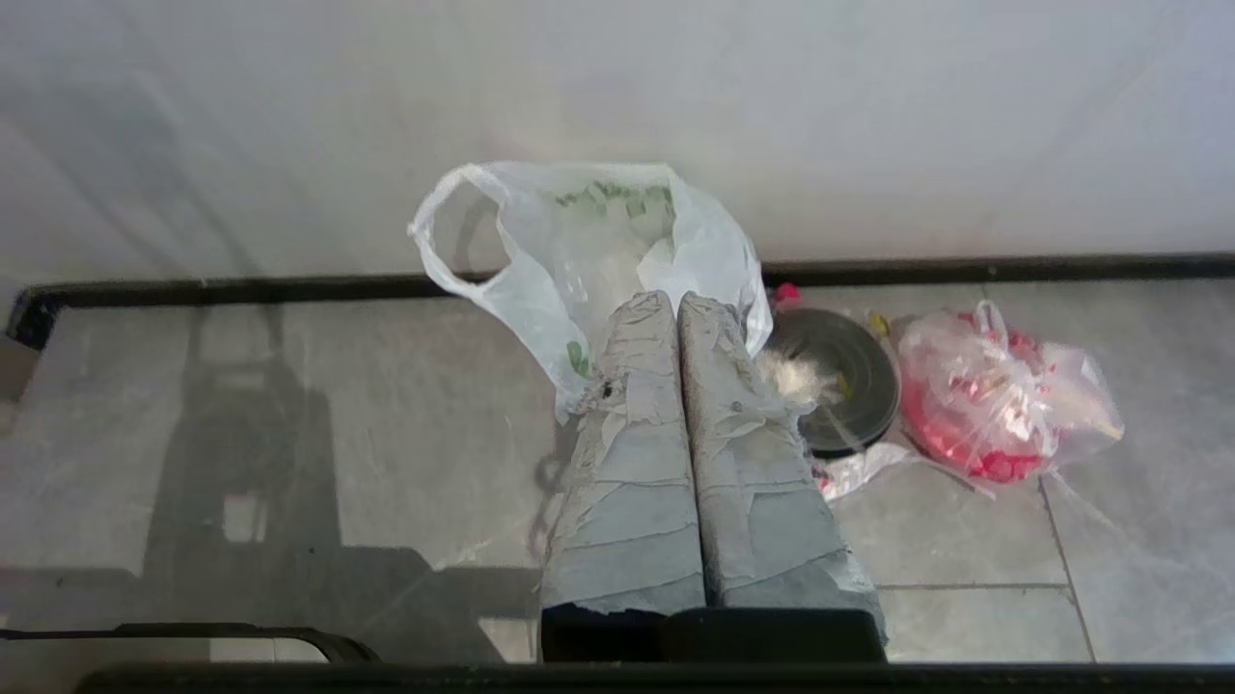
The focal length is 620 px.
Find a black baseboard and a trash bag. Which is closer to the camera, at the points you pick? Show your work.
Black baseboard: pixel (1044, 268), depth ≈ 78.7 cm
Trash bag: pixel (1009, 413), depth ≈ 63.2 cm
Depths: 63.2 < 78.7
Closer: trash bag
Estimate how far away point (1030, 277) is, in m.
0.793
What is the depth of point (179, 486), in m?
0.707
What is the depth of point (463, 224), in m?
0.695
